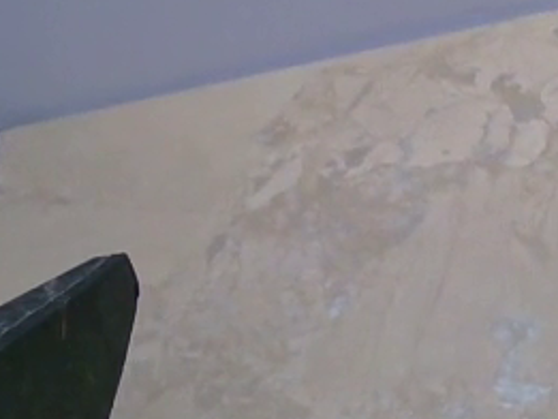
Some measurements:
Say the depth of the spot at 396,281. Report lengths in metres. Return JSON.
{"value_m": 0.537}
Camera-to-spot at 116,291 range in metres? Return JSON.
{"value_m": 0.151}
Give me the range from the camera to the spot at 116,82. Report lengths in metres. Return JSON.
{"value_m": 0.662}
